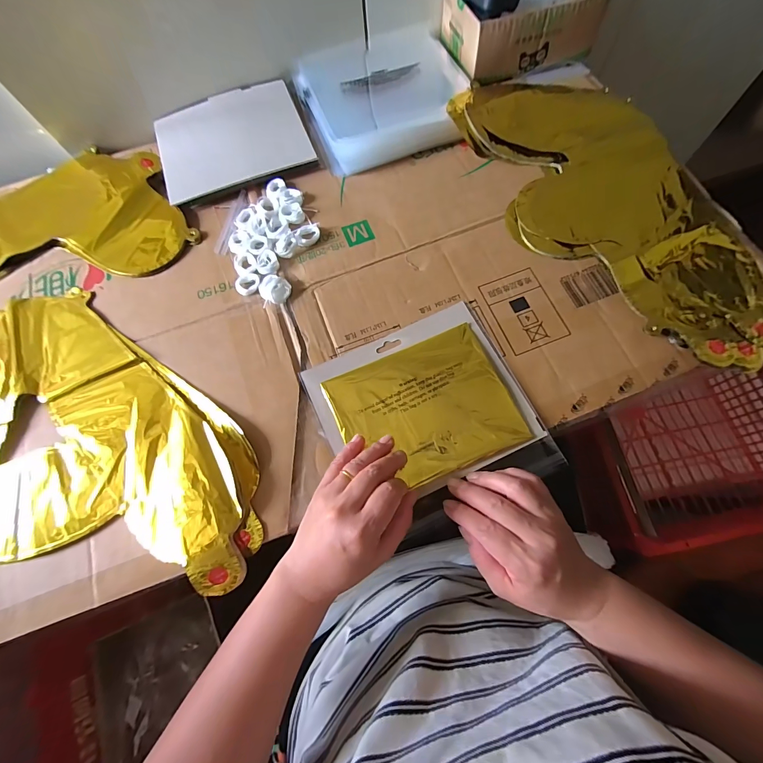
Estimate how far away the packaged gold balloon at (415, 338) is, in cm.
35.7
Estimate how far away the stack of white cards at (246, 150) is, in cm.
47.6
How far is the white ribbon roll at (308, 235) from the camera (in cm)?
42.5
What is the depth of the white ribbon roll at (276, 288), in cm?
40.1
